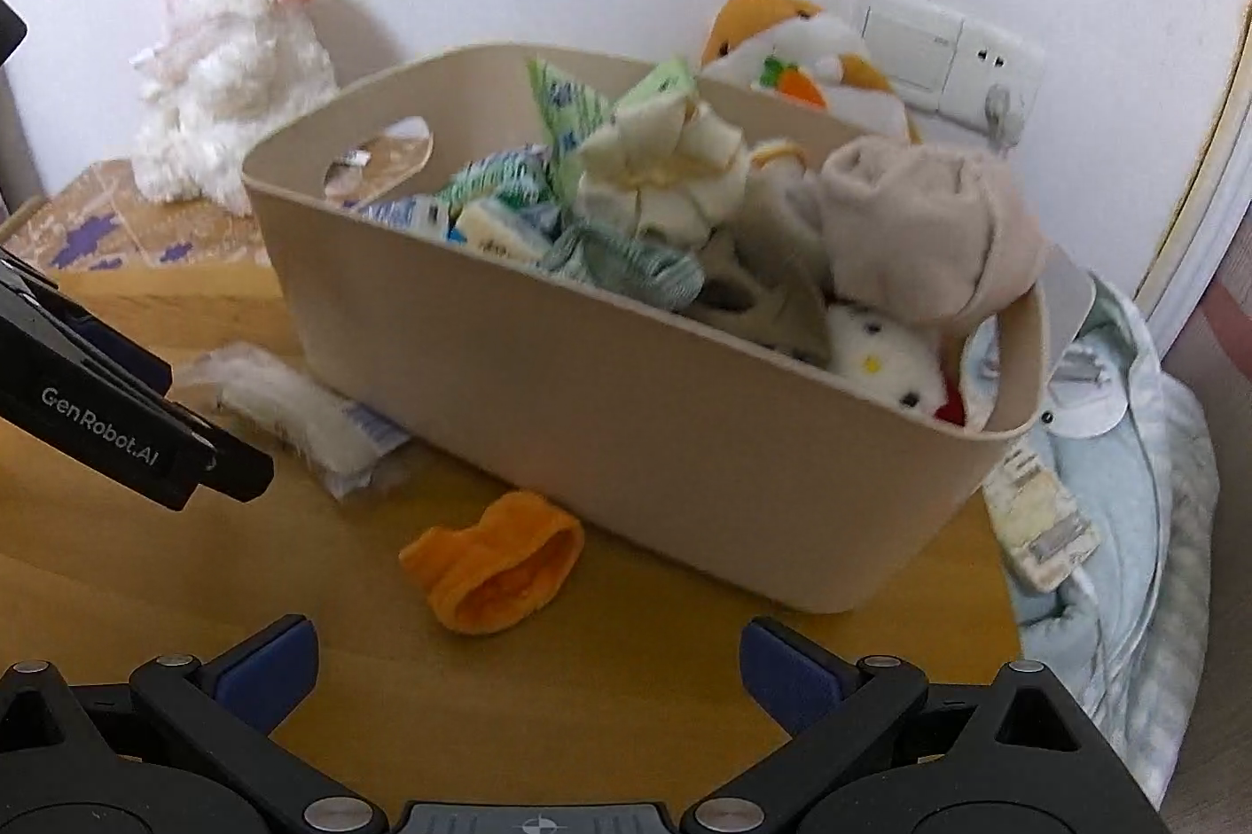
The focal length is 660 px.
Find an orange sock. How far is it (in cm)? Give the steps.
Location: (486, 576)
Opposite edges: (429, 604), (568, 514)
Span in the image = sqrt((568 - 429)**2 + (604 - 514)**2) = 166 px
Physical span ~ 5.7 cm
Distance = focal length * physical span / span in the image = 660 * 5.7 / 166 = 22.7 cm
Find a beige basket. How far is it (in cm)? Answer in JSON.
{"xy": [737, 460], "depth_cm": 18.0}
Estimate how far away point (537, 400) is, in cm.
20.7
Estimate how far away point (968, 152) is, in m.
0.180
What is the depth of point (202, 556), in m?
0.236
